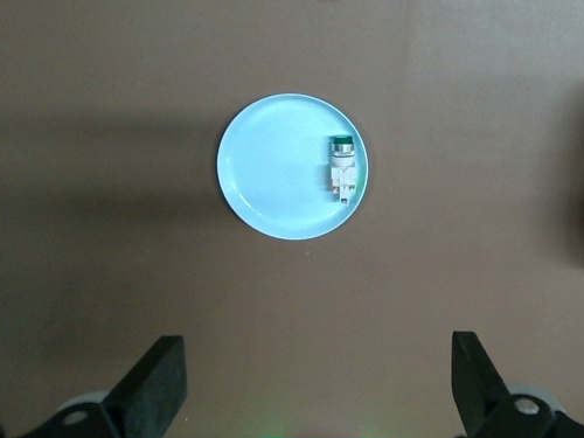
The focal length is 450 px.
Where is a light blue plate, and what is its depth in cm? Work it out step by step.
Location: (273, 150)
Opposite edges: (217, 166), (367, 166)
Size in the image = 367 − 217 = 150 px
Real size ≈ 18.5 cm
Distance from the camera = focal length × real size ÷ size in the image = 450 × 18.5 ÷ 150 = 55.5 cm
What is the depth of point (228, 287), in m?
0.62
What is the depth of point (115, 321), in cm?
62.8
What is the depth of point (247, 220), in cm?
57.5
